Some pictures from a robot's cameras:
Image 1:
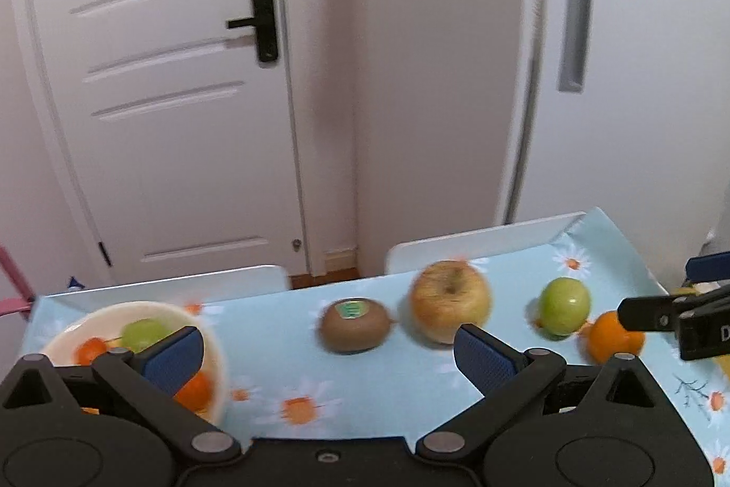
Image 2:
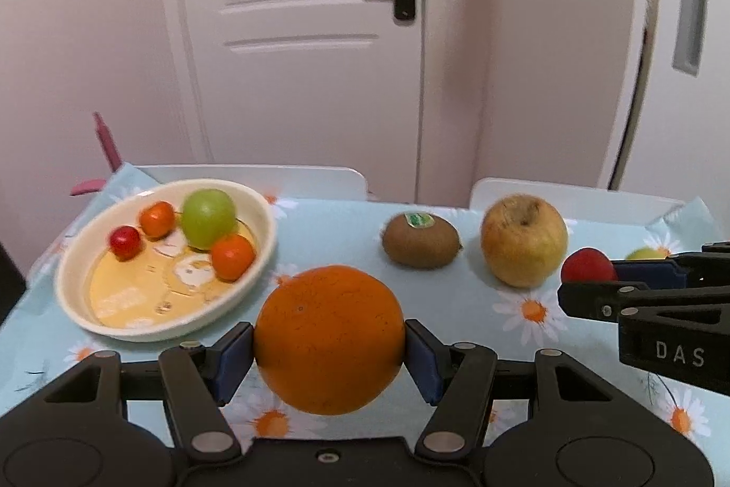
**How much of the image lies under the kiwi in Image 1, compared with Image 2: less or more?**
less

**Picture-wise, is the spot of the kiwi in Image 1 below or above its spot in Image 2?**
below

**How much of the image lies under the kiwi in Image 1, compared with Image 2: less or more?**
less

